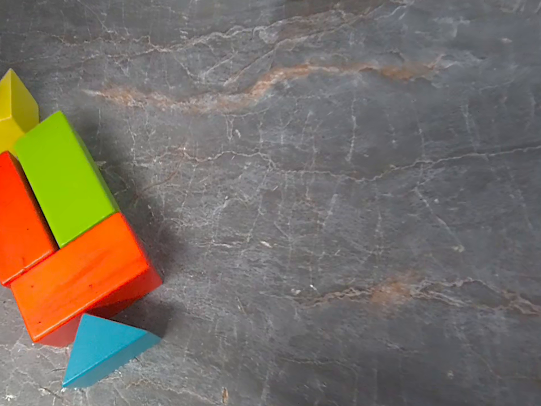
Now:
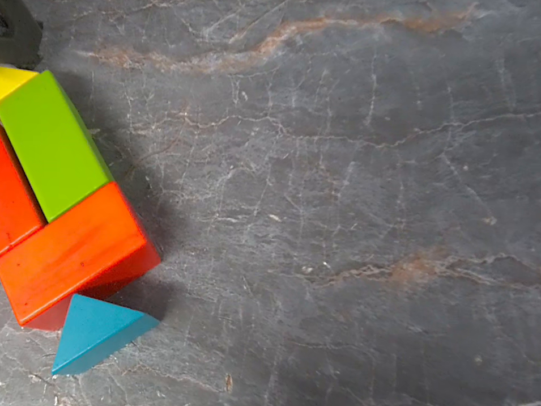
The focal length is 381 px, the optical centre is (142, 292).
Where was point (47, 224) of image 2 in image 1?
[59, 249]
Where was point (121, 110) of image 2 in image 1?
[125, 145]
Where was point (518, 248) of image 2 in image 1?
[484, 273]
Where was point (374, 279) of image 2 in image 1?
[356, 301]
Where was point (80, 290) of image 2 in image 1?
[88, 310]
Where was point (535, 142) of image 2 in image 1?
[497, 178]
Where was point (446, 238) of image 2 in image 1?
[419, 264]
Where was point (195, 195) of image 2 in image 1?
[193, 222]
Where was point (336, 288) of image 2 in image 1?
[321, 308]
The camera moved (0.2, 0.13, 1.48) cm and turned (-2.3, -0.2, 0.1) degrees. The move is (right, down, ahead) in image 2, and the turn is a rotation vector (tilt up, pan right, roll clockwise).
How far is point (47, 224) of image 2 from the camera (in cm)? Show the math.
Same point in image 1: (59, 249)
Lens distortion: small
Without the rotation = (59, 249) rotated by (2.3, 0.2, -0.1) degrees = (60, 234)
Shift in x = 60 − 47 = 13 px
Pixels from centre = 60 − 142 = -82 px
Depth = (focal length × move right − pixels from centre × move ahead) / shift = (381 × 0.2 − (-82) × 1.48) / 13 = (76.2 − (-121.36)) / 13 = 197.56 / 13 = 15.2 cm
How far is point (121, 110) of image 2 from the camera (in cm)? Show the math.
Same point in image 1: (125, 145)
Lens distortion: small, but non-square pixels can throw off triangulation
Depth by eye ≈ 19.1 cm
